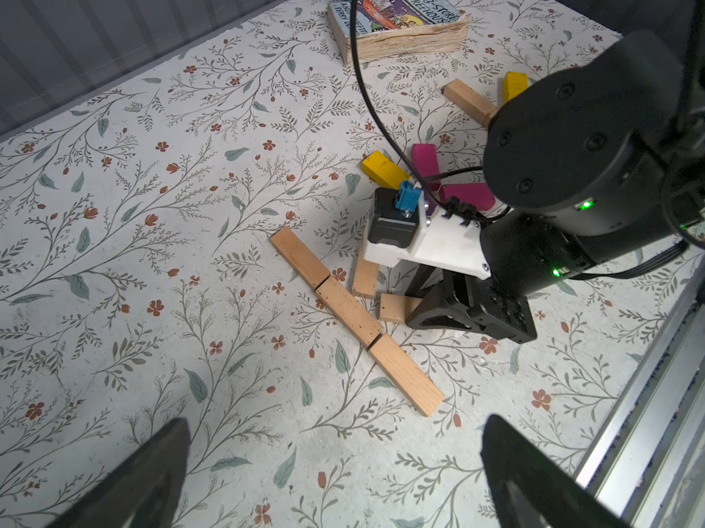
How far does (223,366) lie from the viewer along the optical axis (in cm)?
28.2

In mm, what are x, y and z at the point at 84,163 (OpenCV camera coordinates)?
(-347, -122, 358)

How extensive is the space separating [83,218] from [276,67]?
0.334m

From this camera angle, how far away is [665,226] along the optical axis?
15.8 cm

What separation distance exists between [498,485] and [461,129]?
43.0 centimetres

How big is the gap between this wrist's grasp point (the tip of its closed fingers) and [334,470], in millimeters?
201

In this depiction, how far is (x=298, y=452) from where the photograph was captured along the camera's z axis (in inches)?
10.25

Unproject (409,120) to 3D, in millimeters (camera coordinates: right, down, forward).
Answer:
(79, -193, 429)

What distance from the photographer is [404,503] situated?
0.254 metres

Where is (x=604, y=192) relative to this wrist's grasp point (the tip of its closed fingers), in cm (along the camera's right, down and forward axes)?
(10.6, -7.7, 3.0)

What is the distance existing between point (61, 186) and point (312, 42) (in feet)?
1.350

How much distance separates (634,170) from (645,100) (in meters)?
0.027

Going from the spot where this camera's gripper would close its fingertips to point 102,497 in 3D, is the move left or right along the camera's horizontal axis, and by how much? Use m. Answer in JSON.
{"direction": "left", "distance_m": 0.047}

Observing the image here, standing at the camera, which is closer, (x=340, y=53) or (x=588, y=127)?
(x=588, y=127)

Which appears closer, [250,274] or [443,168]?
[250,274]

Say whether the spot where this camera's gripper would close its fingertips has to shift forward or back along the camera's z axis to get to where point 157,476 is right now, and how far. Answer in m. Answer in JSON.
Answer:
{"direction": "back", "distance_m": 0.020}

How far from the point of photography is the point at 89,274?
30.5cm

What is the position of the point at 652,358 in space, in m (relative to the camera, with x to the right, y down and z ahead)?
(0.303, 0.090, 0.322)

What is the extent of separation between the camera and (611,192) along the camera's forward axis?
12.7 centimetres

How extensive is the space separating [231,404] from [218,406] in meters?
0.012

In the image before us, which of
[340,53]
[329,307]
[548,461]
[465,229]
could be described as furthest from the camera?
[340,53]

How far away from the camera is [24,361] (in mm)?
267

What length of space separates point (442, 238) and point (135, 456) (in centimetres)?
20.9

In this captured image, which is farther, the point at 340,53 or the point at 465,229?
the point at 340,53

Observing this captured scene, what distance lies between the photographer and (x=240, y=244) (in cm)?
33.3

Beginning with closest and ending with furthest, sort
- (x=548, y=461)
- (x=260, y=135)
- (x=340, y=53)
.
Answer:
(x=548, y=461)
(x=260, y=135)
(x=340, y=53)

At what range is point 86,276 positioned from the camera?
30.4cm
